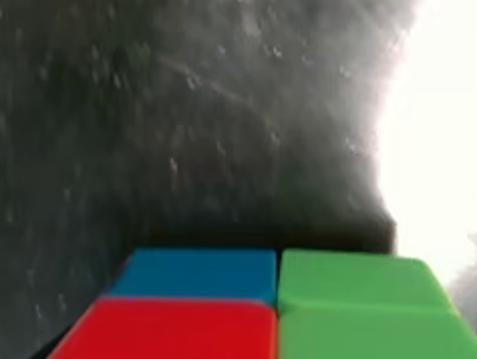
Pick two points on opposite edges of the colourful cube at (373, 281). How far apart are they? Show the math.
Actual size: about 2.4 cm
Opposite edges: (280, 281), (435, 281)
Apparent size = 435 - 280 = 155 px
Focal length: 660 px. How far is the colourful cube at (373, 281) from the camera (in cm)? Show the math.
Distance = focal length * actual size / apparent size = 660 * 2.4 / 155 = 10.2 cm
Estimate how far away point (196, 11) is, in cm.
11.3
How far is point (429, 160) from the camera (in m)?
0.120
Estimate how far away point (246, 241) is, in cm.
12.1
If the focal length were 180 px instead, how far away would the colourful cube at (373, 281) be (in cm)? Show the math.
Distance = focal length * actual size / apparent size = 180 * 2.4 / 155 = 2.8 cm
